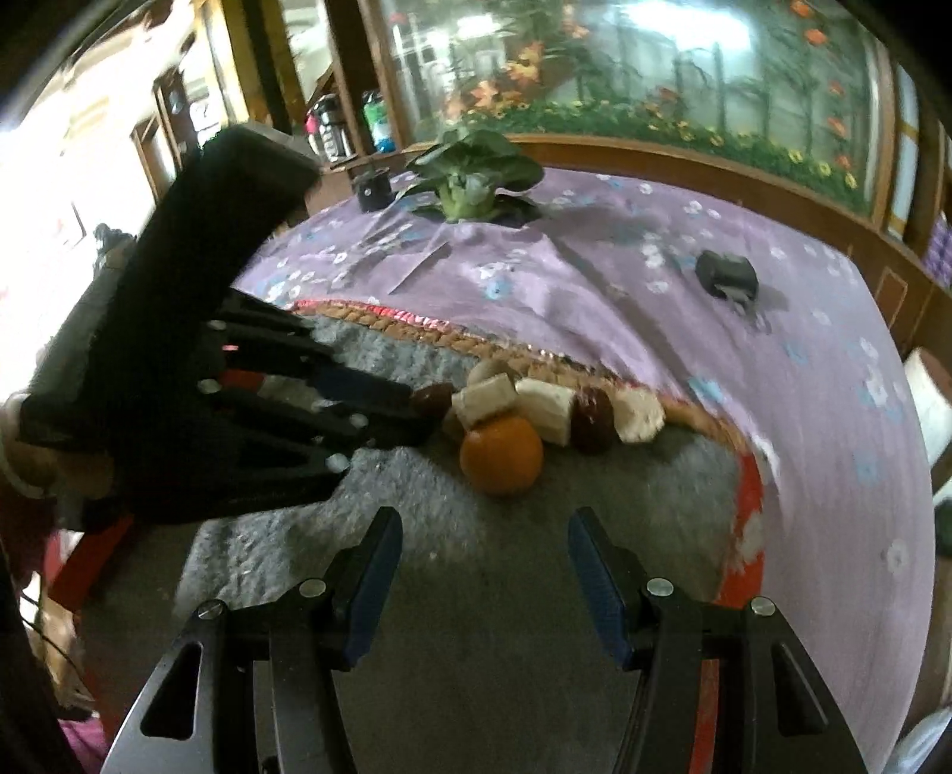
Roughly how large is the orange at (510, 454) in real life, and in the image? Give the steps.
True size ≈ 3.4 cm
Endpoints: (462, 469), (542, 445)
Size in pixels = √((542 - 462)² + (469 - 445)²) = 84 px
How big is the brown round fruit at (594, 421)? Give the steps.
True size ≈ 3.0 cm
Endpoints: (594, 387), (594, 453)
Size in pixels = 453 - 387 = 66 px
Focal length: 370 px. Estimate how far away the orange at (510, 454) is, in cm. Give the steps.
Depth = focal length · true size / size in pixels = 370 · 3.4 / 84 = 15.0 cm
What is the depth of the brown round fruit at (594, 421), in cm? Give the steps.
Depth = focal length · true size / size in pixels = 370 · 3.0 / 66 = 16.8 cm
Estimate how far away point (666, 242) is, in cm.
30.5
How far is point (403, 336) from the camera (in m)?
0.24
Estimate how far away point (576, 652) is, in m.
0.11
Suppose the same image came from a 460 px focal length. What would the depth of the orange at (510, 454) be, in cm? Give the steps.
Depth = focal length · true size / size in pixels = 460 · 3.4 / 84 = 18.6 cm
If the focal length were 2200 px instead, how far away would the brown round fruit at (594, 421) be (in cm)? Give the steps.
Depth = focal length · true size / size in pixels = 2200 · 3.0 / 66 = 100.0 cm
